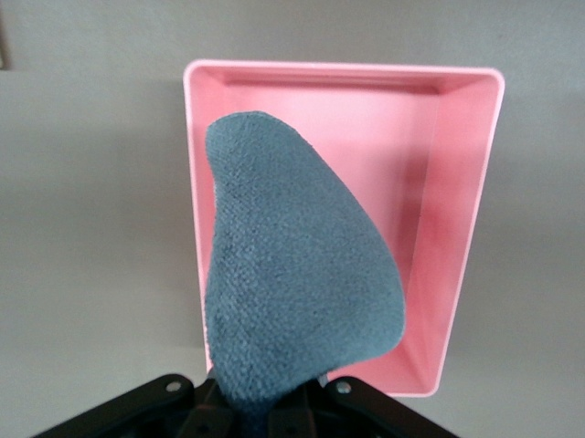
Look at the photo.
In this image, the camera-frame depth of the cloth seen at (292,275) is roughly 11.2 cm.
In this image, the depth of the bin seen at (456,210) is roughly 32.9 cm.
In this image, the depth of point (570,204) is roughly 39.4 cm.
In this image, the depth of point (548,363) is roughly 47.2 cm.
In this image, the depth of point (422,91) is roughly 35.4 cm.
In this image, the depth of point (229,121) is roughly 15.8 cm.
